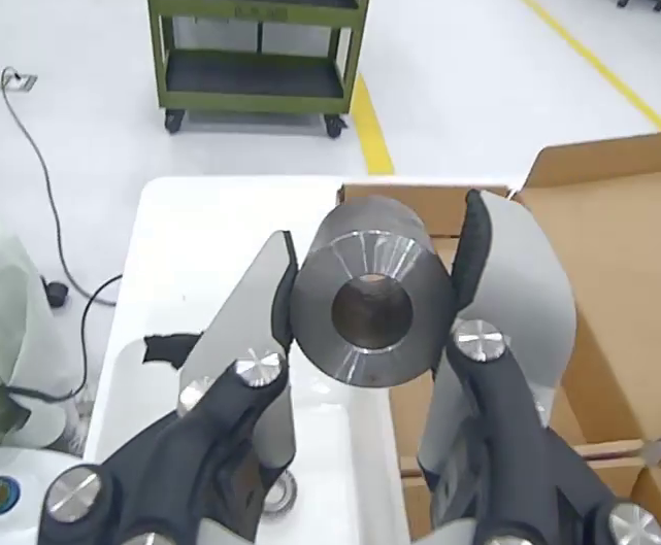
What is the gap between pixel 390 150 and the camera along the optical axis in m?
1.65

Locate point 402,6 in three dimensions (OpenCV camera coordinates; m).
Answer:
(0.360, -1.384, 2.429)

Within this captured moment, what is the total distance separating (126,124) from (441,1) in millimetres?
1862

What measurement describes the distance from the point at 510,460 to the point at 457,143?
1.77 meters

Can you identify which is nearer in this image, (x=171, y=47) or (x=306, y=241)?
(x=306, y=241)

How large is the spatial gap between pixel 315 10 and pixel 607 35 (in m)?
2.03

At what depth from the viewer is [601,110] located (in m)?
1.98

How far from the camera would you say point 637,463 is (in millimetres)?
367

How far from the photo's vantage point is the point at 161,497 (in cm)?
7.0

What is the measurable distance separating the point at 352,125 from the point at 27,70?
1194mm

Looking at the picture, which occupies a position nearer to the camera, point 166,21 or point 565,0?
point 166,21

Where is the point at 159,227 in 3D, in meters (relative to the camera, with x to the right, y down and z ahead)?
(-0.202, -0.054, 0.580)

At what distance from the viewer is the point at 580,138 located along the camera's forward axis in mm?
1819

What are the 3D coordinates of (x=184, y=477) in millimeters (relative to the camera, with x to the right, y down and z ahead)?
(-21, 29, 74)

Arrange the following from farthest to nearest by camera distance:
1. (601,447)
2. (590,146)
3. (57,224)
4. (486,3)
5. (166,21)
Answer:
(486,3) → (166,21) → (57,224) → (590,146) → (601,447)

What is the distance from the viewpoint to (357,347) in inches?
4.50

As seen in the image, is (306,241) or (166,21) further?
(166,21)

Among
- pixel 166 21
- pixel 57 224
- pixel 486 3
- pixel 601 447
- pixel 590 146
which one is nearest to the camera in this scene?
pixel 601 447

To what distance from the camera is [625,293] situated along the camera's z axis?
0.46m

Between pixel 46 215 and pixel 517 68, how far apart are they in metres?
1.96

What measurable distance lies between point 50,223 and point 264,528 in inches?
47.07

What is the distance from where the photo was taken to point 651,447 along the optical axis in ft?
1.22

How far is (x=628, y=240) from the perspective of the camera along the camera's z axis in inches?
19.66
